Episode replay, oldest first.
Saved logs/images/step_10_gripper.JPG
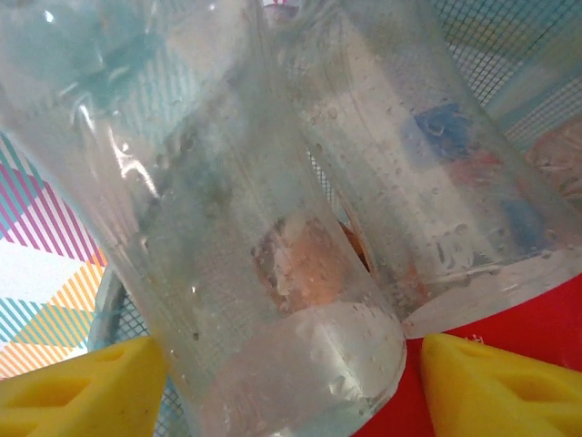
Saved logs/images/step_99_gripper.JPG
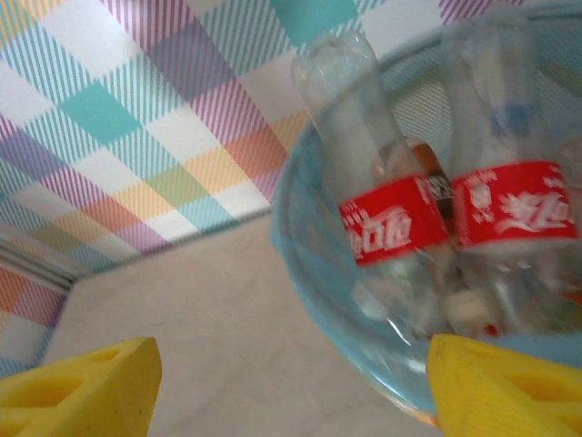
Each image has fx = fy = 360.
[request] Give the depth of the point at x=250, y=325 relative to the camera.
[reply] ~560 millimetres
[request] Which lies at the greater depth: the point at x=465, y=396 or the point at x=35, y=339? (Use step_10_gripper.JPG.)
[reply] the point at x=35, y=339
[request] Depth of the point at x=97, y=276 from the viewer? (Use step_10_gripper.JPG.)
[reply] ~450 millimetres
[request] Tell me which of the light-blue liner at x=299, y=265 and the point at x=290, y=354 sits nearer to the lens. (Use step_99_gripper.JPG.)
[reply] the light-blue liner at x=299, y=265
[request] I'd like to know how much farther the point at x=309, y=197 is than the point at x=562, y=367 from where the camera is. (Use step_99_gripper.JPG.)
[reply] ~184 millimetres
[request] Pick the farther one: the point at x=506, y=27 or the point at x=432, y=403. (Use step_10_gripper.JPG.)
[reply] the point at x=506, y=27
